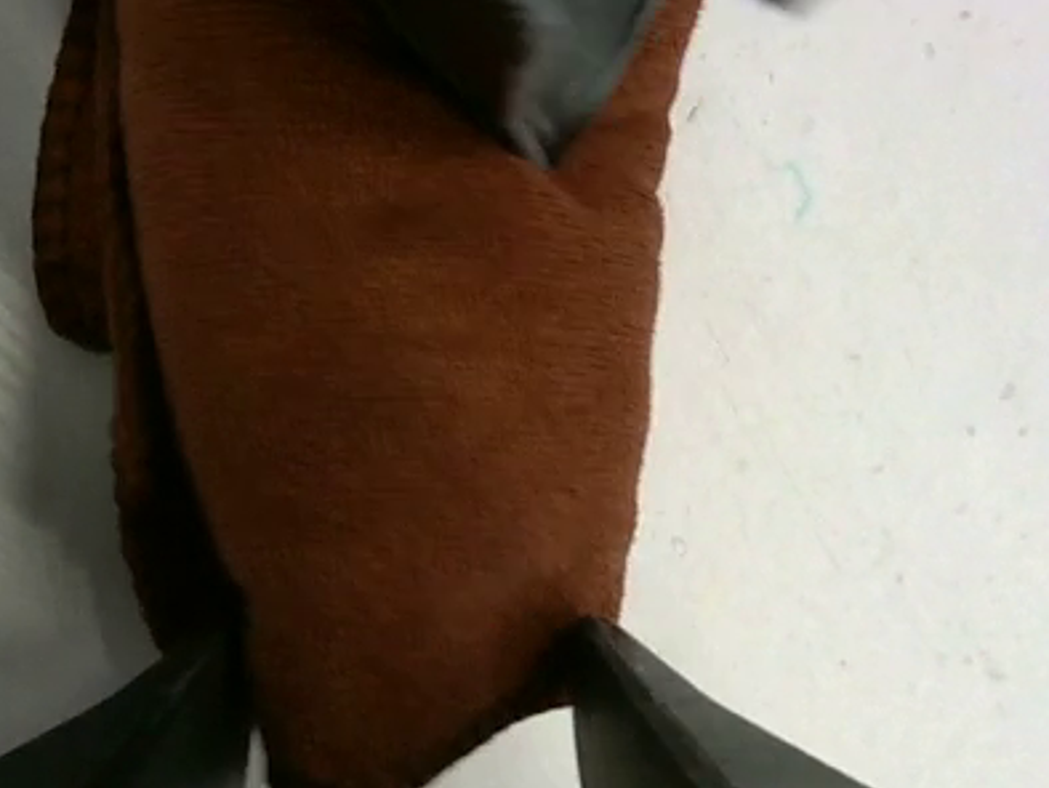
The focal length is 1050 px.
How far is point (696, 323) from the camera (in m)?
0.224
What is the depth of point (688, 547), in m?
0.230
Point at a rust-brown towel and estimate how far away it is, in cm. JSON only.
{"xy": [379, 326], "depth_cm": 12.2}
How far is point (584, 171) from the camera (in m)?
0.141
